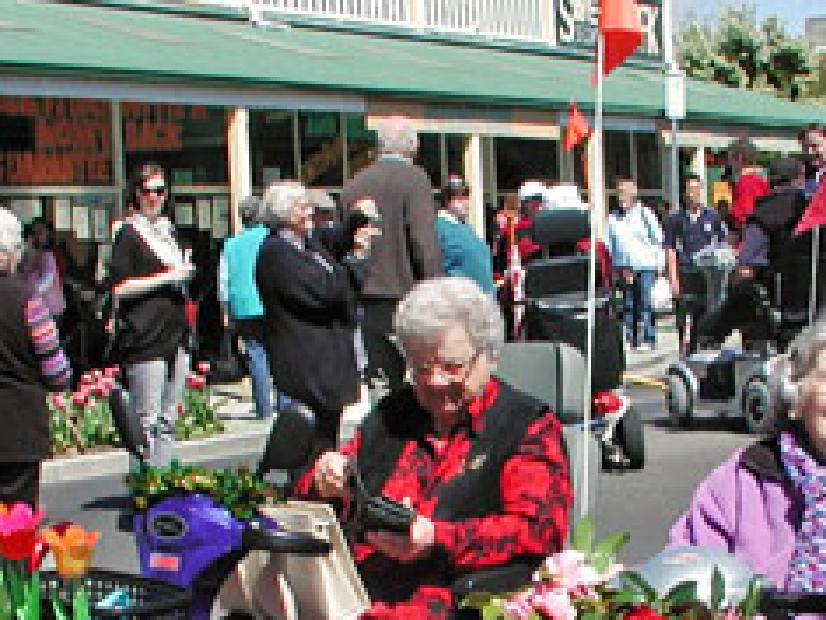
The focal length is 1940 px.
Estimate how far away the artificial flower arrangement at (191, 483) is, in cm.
477.7
